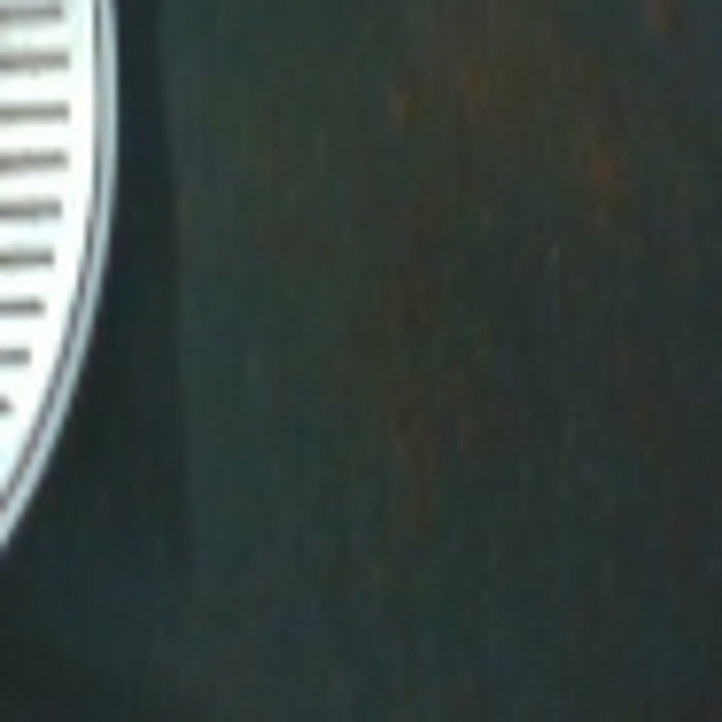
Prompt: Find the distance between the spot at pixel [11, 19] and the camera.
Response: Around 33 cm.

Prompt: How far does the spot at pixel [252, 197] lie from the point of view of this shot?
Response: I'd estimate 36 cm.

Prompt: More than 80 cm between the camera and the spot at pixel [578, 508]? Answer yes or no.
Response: no

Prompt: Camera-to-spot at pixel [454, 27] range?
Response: The depth is 36 cm.

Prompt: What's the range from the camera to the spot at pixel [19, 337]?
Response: 33 cm.

